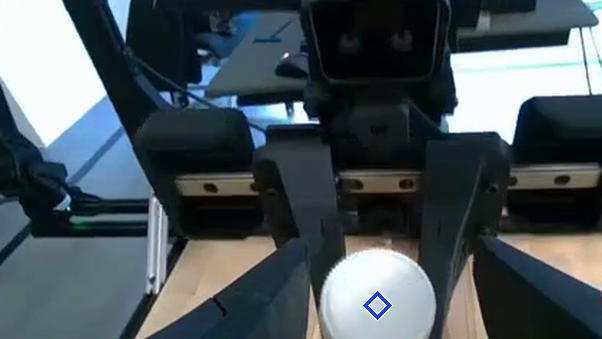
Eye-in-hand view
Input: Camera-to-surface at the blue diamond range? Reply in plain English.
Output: From the lens, the surface at the blue diamond is about 4.2 inches away.
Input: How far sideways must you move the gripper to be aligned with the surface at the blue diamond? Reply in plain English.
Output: Laterally, the surface at the blue diamond lies away from the gripper tips by 0.2 inches left.
